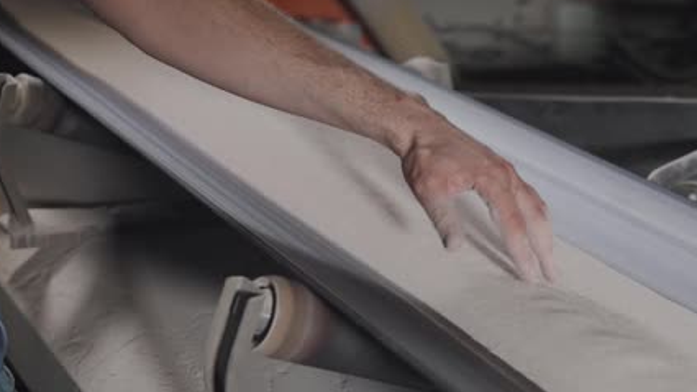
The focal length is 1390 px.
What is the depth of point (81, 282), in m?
1.813
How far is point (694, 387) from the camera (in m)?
1.204
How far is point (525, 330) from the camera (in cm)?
125.1
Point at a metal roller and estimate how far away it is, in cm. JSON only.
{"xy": [322, 337], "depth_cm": 131.1}
